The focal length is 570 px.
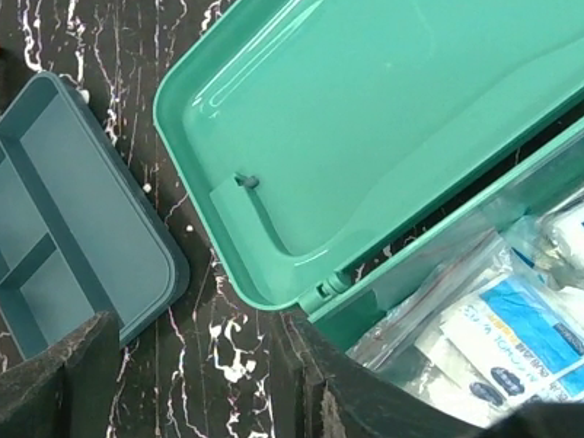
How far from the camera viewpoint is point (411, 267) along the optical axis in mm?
242

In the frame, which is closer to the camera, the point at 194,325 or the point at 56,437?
the point at 56,437

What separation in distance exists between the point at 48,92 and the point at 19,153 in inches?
2.26

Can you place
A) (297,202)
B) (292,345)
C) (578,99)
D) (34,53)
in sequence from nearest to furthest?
1. (292,345)
2. (578,99)
3. (297,202)
4. (34,53)

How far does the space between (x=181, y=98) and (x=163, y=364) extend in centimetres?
18.8

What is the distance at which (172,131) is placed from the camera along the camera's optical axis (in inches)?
12.23

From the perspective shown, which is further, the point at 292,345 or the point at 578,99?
the point at 578,99

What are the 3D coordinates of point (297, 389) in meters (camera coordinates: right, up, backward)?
(0.001, -0.030, -0.101)

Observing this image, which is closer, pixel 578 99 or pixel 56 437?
pixel 56 437

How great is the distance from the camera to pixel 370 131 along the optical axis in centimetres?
26.5

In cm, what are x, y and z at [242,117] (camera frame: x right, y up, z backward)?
(-2.7, 5.3, -30.5)

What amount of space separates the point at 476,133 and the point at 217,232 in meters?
0.118

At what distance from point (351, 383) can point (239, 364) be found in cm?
29.0

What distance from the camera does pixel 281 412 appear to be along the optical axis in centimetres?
12.3

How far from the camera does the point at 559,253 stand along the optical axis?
0.279m

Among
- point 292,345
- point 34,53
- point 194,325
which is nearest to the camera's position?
point 292,345

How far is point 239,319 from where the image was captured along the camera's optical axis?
374 mm

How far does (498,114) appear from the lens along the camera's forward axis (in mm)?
220

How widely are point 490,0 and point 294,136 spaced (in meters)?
0.100

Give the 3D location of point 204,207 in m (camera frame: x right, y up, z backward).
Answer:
(-0.043, 0.006, -0.277)

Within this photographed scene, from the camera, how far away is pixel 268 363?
14.30 inches

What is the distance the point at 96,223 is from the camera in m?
0.428

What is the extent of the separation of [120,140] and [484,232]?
0.275 m
